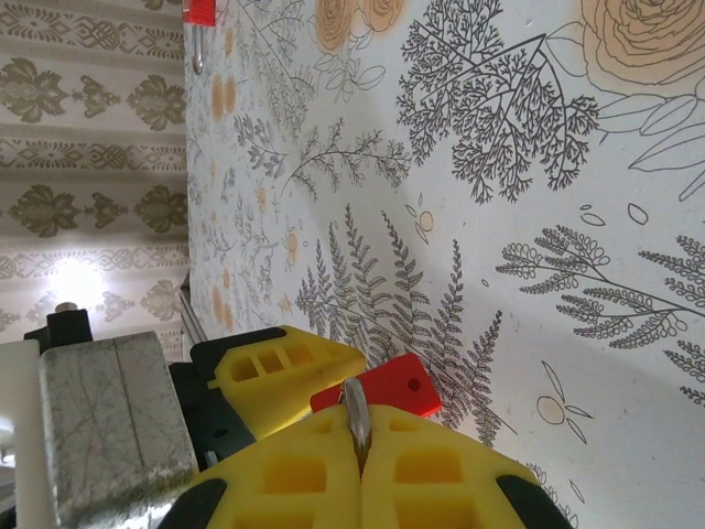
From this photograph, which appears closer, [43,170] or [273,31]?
[273,31]

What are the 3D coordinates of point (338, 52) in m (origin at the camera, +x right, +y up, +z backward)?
(-0.008, 0.098, -0.198)

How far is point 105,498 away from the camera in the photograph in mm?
80

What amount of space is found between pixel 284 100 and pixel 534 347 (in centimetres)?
20.2

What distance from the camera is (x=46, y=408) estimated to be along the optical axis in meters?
0.085

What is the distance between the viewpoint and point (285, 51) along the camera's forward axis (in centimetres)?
24.7

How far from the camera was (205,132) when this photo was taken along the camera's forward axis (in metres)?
0.427

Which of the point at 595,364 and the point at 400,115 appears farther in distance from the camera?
the point at 400,115

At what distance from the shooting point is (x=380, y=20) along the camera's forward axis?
0.169m

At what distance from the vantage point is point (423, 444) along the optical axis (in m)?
0.073

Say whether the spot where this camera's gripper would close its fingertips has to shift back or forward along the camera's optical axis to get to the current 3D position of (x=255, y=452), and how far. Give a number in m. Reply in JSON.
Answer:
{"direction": "back", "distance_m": 0.022}

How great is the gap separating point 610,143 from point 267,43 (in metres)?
0.234

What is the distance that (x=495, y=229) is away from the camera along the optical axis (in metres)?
0.131

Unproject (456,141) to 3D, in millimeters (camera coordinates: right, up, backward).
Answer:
(33, 40, -141)

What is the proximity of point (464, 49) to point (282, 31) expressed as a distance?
0.154 meters

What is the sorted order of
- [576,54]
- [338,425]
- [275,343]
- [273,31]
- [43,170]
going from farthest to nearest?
1. [43,170]
2. [273,31]
3. [275,343]
4. [576,54]
5. [338,425]

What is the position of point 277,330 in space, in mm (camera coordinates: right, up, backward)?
(-33, -28, -182)

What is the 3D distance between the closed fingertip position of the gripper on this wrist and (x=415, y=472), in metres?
0.022

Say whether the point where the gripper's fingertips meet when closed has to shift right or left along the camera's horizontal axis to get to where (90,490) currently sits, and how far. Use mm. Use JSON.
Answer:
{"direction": "left", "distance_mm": 50}

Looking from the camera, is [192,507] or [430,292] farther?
[430,292]

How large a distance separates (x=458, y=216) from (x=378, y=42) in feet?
0.270

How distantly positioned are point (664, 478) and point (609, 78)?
0.092m

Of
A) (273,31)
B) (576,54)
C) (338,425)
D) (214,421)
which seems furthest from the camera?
(273,31)

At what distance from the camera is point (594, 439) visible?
109 millimetres

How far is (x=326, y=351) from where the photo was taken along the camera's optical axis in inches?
7.10

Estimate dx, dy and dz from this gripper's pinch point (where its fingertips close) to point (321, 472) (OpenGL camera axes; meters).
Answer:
(-0.007, 0.001, 0.022)

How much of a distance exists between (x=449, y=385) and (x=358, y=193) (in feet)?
0.300
